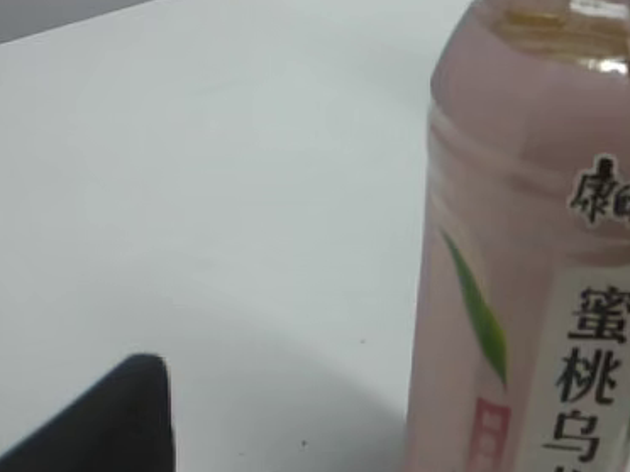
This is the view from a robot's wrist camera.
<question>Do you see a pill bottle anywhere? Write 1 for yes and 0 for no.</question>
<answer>0</answer>
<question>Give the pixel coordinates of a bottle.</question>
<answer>420,464</answer>
